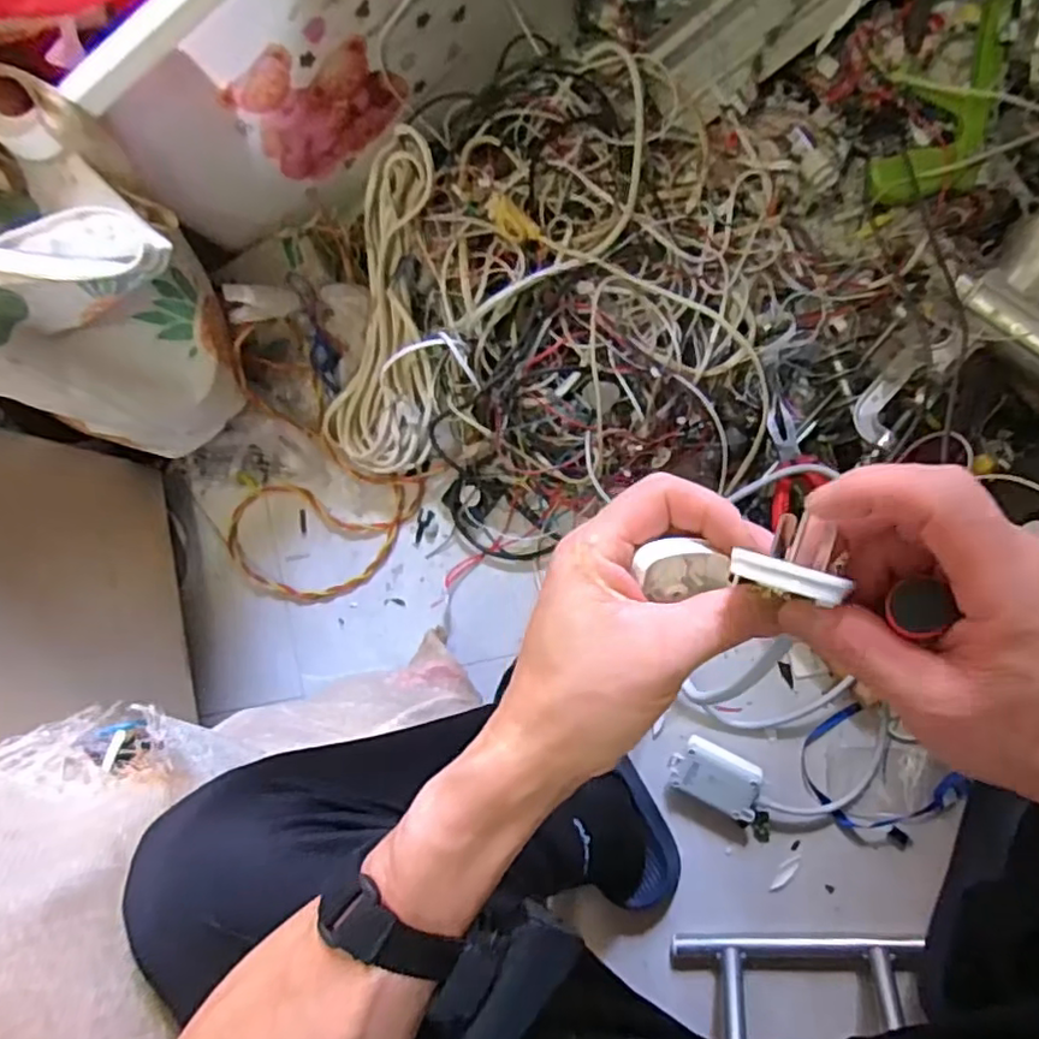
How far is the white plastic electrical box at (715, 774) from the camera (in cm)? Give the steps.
Edges: (673, 755), (759, 800)
Real size ≈ 9.5 cm
Size in the image = √((759 − 673)² + (800 − 755)²) = 97 px
Focal length ≈ 730 px
Distance from the camera = focal length × real size ÷ size in the image = 730 × 9.5 ÷ 97 = 71.5 cm
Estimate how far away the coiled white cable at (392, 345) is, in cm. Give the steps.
Edges: (421, 132), (359, 471)
Real size ≈ 34.1 cm
Size in the image = √((421 − 359)² + (471 − 132)²) = 345 px
Distance from the camera = focal length × real size ÷ size in the image = 730 × 34.1 ÷ 345 = 72.2 cm
